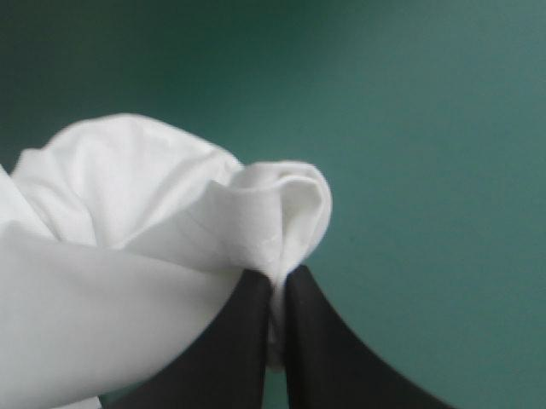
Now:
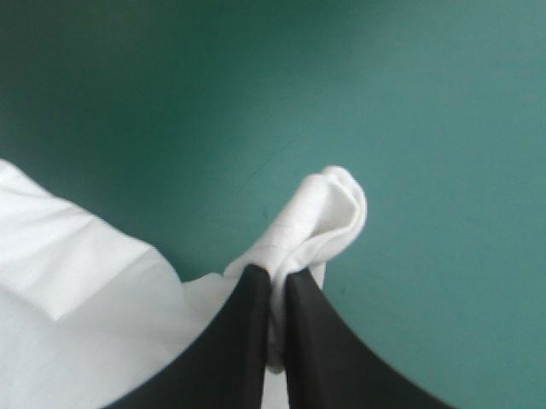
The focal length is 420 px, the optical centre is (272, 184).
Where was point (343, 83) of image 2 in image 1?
[342, 44]
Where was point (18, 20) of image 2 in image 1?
out of view
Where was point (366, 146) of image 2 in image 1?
[367, 101]
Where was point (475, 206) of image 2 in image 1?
[472, 154]
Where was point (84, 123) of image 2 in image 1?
[87, 76]
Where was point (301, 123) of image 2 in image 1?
[304, 79]
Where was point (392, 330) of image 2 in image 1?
[402, 268]
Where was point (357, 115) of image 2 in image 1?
[356, 72]
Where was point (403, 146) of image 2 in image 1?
[402, 101]
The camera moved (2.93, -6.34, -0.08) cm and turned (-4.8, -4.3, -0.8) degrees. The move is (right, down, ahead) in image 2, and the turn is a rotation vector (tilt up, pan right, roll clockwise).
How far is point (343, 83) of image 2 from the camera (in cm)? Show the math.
Match in image 1: (342, 44)
Lens distortion: small
Corrected for the turn = (342, 44) rotated by (4.8, 4.3, 0.8) degrees = (380, 2)
Parallax in y = 2 - 83 = -81 px
Pixels from centre = 2 - 184 = -182 px
Depth = (focal length * move down - pixels from centre * move ahead) / parallax = (420 * (-6.34) - (-182) * (-0.08)) / (-81) = (-2662.8 - 14.56) / (-81) = -2677.36 / (-81) = 33.1 cm
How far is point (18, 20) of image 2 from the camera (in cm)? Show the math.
Match in image 1: out of view, so can't triangulate
Depth by eye ~ 34.0 cm
